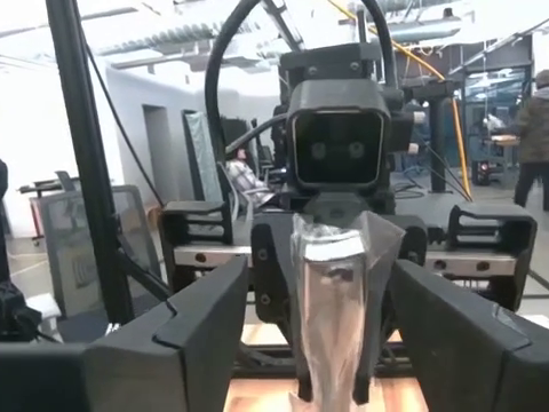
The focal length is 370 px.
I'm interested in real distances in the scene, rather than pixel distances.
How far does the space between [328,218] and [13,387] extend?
0.16 meters

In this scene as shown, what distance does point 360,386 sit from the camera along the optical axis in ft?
0.38

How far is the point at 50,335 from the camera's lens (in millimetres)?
755

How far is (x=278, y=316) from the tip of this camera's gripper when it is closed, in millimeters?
80

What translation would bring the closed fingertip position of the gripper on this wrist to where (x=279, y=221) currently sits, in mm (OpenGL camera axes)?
(-13, 12, -64)

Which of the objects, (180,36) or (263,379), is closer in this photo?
(263,379)

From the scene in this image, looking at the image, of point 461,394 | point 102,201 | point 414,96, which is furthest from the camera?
point 414,96

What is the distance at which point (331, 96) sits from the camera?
17.4 cm

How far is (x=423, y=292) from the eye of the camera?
0.273ft

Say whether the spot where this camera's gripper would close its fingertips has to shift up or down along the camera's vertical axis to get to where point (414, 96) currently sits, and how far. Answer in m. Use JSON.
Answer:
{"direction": "up", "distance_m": 0.368}

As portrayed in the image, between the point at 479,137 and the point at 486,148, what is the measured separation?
18.8 centimetres

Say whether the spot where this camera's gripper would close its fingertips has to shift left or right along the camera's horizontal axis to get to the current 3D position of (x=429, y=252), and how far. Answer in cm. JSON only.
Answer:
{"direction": "right", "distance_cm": 6.3}

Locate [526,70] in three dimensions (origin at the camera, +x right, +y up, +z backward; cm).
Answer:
(366.9, 197.0, -516.6)

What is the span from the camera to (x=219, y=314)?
0.08 metres

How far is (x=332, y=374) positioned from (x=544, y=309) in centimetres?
295.3

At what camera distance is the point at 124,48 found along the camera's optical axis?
5166 mm

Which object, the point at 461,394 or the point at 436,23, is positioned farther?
the point at 436,23

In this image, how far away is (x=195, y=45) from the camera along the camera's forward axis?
5.63m

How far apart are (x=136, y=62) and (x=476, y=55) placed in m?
5.03

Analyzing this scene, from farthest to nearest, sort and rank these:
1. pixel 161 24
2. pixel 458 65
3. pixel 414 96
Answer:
pixel 458 65 → pixel 161 24 → pixel 414 96

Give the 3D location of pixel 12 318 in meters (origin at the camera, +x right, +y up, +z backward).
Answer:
(-0.470, -0.202, -0.678)

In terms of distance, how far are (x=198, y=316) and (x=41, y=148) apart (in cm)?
583.3

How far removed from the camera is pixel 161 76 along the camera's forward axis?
18.468 feet

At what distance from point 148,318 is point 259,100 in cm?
544.0

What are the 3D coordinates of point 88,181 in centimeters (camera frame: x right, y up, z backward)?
(-29.3, 3.9, -59.5)

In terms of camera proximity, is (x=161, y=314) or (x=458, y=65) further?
(x=458, y=65)

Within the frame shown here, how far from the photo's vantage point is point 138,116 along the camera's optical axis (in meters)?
5.59
